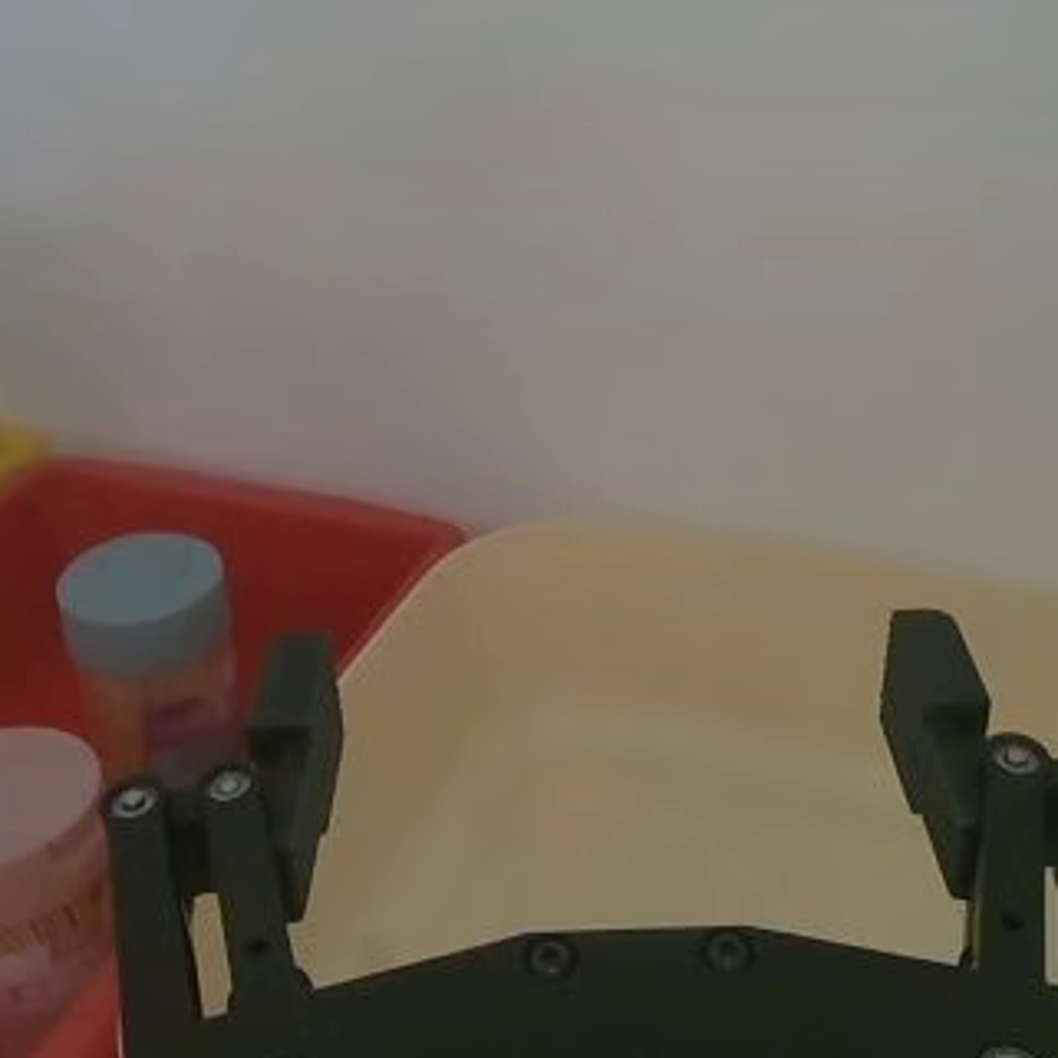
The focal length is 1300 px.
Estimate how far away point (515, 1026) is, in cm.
10.9
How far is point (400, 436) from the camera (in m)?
0.461
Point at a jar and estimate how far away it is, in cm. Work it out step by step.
Pixel: (146, 608)
Edge pixels: (81, 670), (231, 647)
Size in pixels = √((231 - 81)² + (670 - 647)²) = 152 px
Actual size ≈ 4.3 cm
Depth = focal length × actual size / size in pixels = 1300 × 4.3 / 152 = 36.8 cm
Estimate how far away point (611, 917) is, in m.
0.381
